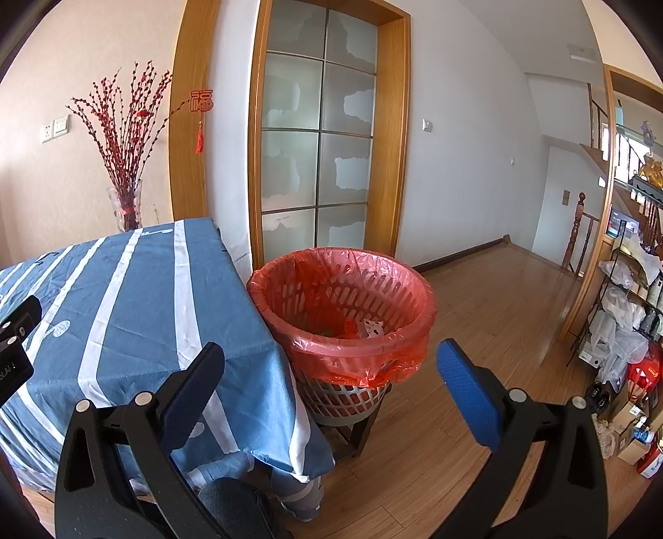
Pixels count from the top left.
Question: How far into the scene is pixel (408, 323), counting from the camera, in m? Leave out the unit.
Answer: 0.422

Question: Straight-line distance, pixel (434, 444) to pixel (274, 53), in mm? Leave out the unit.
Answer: 2112

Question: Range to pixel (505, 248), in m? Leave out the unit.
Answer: 3.019

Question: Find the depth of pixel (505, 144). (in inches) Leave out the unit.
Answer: 90.0

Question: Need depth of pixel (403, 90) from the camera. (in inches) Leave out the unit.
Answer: 51.3

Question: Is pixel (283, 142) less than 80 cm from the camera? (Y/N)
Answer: N

